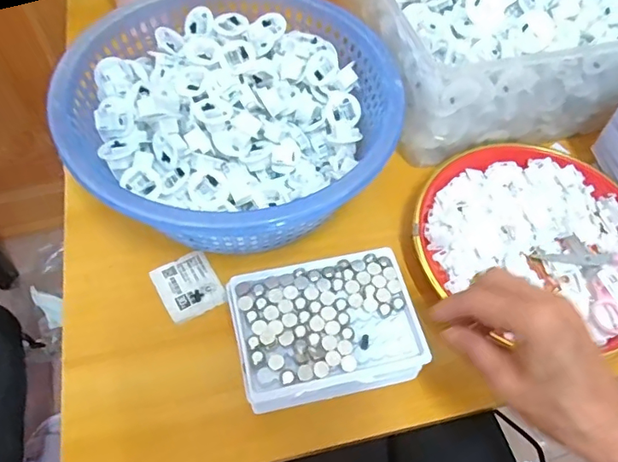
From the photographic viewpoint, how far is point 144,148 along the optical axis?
0.458m

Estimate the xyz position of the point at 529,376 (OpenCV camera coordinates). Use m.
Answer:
(0.122, 0.081, 0.279)

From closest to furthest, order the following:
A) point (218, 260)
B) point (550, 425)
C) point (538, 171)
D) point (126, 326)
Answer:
point (550, 425) → point (126, 326) → point (218, 260) → point (538, 171)

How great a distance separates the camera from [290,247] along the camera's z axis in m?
0.480

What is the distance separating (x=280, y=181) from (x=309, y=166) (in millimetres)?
30

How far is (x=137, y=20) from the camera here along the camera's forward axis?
484mm

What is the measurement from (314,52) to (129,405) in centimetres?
34.5

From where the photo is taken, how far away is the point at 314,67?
0.489 meters

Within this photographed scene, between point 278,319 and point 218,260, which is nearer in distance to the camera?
point 278,319

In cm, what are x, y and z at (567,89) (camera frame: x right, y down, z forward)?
(23.4, -12.8, 46.4)

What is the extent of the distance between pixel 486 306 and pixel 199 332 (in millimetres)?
231

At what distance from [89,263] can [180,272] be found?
3.13 inches

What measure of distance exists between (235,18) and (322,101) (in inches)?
4.46

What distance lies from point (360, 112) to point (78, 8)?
0.398 m

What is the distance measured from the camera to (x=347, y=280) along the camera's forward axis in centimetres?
39.0

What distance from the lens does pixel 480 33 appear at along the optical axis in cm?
43.9

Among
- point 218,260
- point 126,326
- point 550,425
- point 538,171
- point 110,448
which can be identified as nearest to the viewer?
point 550,425

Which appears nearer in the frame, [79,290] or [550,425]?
[550,425]

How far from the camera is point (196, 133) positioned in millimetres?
455

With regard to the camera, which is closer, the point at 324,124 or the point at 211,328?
the point at 211,328

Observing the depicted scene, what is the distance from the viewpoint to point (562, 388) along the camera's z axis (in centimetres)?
27.0

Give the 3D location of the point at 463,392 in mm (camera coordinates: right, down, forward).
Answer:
(116, 121, 379)

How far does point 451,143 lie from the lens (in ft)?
1.661
